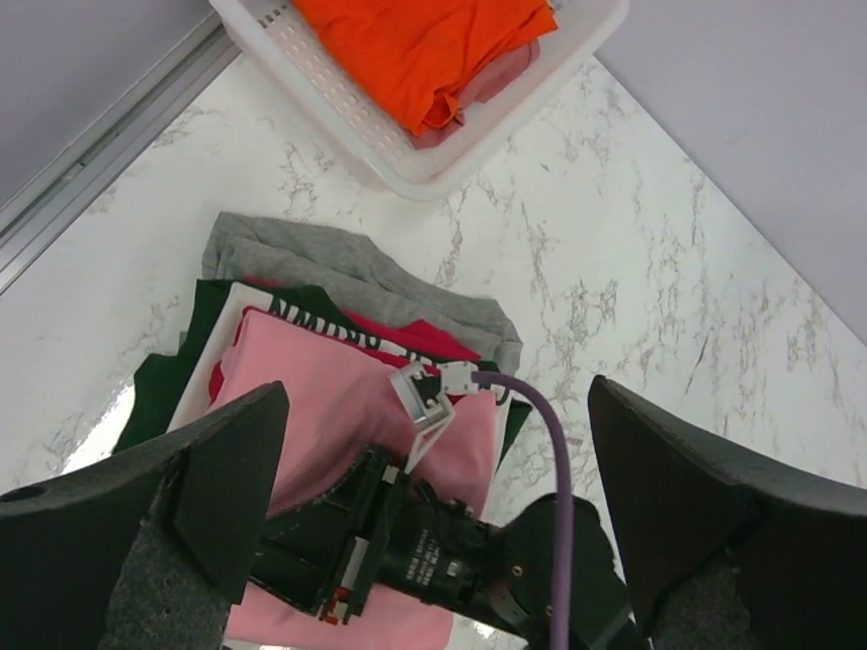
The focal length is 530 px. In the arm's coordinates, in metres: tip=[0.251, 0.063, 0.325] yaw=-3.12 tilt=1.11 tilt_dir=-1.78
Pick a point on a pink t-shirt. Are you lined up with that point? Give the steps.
Pink t-shirt: pixel (344, 406)
Where the gripper would land, going straight down: (303, 410)
Gap right in the picture: about 0.026 m
Gap up in the picture: about 0.002 m
Picture right, in the arm's axes = (cos(yaw), sin(yaw)) = (cos(-3.12), sin(-3.12)) = (-1.000, -0.022)
Picture up, in the arm's axes = (-sin(yaw), cos(yaw)) = (0.022, -1.000)
Move = gap right * picture right + gap up * picture up = 0.026 * (-1.000, -0.022) + 0.002 * (0.022, -1.000) = (-0.026, -0.003) m
Target = tip + move = (0.251, 0.063) + (-0.026, -0.003) = (0.225, 0.060) m
Distance to move = sqrt((-0.026)^2 + (-0.003)^2) = 0.026 m
Lined up (within 0.02 m)? 0.026 >= 0.02, so no
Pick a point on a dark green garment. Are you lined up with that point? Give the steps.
Dark green garment: pixel (160, 379)
Where the gripper would land, going straight down: (303, 410)
Gap right in the picture: about -0.088 m
Gap up in the picture: about 0.023 m
Picture right, in the arm's axes = (cos(yaw), sin(yaw)) = (cos(-3.12), sin(-3.12)) = (-1.000, -0.022)
Picture up, in the arm's axes = (-sin(yaw), cos(yaw)) = (0.022, -1.000)
Move = gap right * picture right + gap up * picture up = -0.088 * (-1.000, -0.022) + 0.023 * (0.022, -1.000) = (0.089, -0.021) m
Target = tip + move = (0.251, 0.063) + (0.089, -0.021) = (0.340, 0.042) m
Distance to move = sqrt(0.089^2 + (-0.021)^2) = 0.091 m
Lined up (within 0.02 m)? 0.091 >= 0.02, so no
